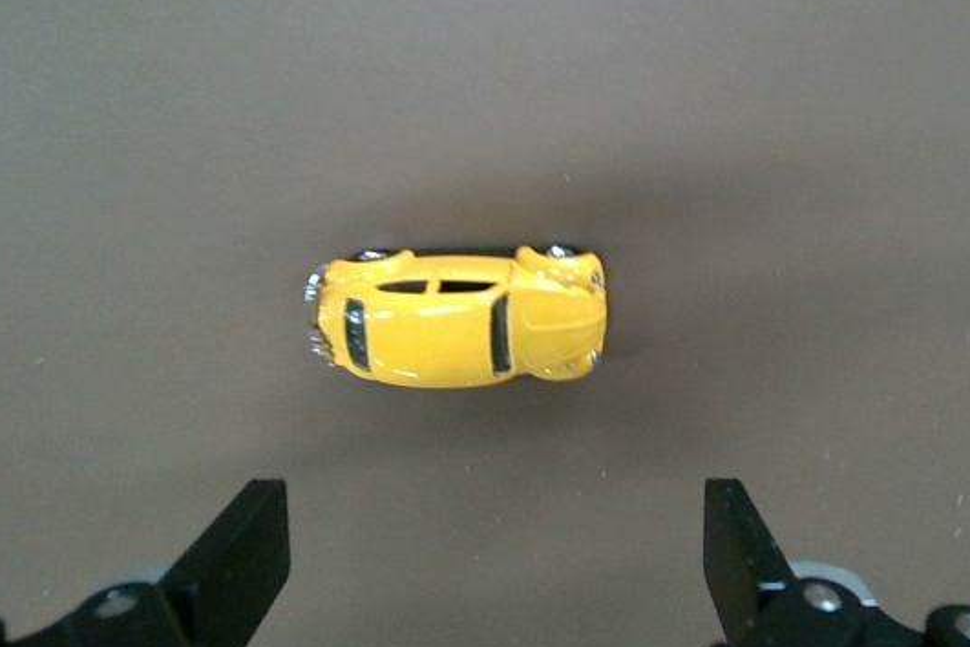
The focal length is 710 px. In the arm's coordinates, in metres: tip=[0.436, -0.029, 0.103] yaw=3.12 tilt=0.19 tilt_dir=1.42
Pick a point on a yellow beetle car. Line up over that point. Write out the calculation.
Yellow beetle car: pixel (430, 317)
Going straight down, the gripper lands at: (518, 338)
Offset right in the picture: about -0.029 m
Offset up in the picture: about 0.010 m
Picture right, in the arm's axes = (cos(yaw), sin(yaw)) = (cos(3.12), sin(3.12)) = (-1.000, 0.022)
Picture up, in the arm's axes = (-sin(yaw), cos(yaw)) = (-0.022, -1.000)
Move = offset right * picture right + offset up * picture up = -0.029 * (-1.000, 0.022) + 0.010 * (-0.022, -1.000) = (0.029, -0.011) m
New position = tip + move = (0.436, -0.029) + (0.029, -0.011) = (0.465, -0.040) m
Distance to move = sqrt(0.029^2 + (-0.011)^2) = 0.031 m
Lined up before moving (within 0.02 m)? 0.031 >= 0.02, so no
